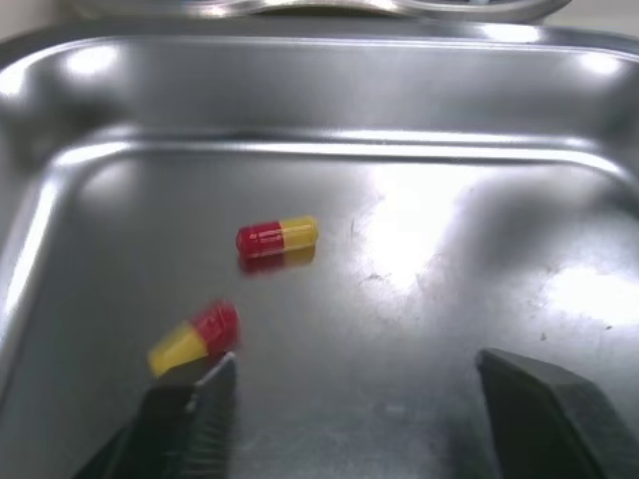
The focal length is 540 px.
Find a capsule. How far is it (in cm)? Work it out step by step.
Position in the image: (270, 238)
Opposite edges: (236, 244), (317, 230)
Apparent size = √((317 - 236)² + (244 - 230)²) = 82 px
Physical size ≈ 2.0 cm
Distance = focal length · physical size / apparent size = 540 · 2.0 / 82 = 13.2 cm
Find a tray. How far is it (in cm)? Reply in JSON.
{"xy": [525, 190], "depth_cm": 14.3}
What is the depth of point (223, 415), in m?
0.097
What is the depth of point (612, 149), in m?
0.147
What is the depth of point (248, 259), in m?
0.125
